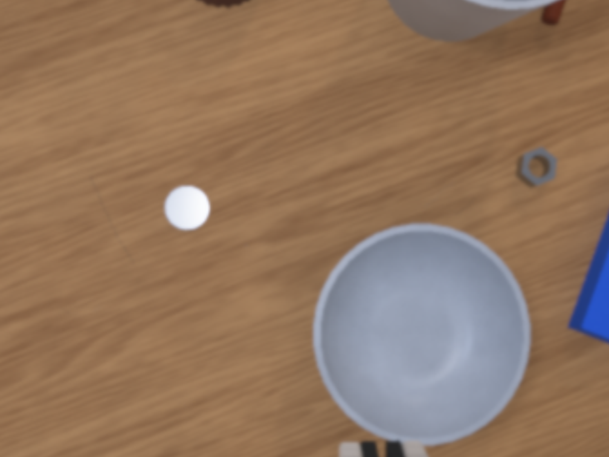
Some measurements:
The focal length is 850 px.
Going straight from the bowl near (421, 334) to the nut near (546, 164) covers 10.1 cm.
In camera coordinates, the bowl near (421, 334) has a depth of 39.5 cm.
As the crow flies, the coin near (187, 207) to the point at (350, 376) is 10.7 cm.
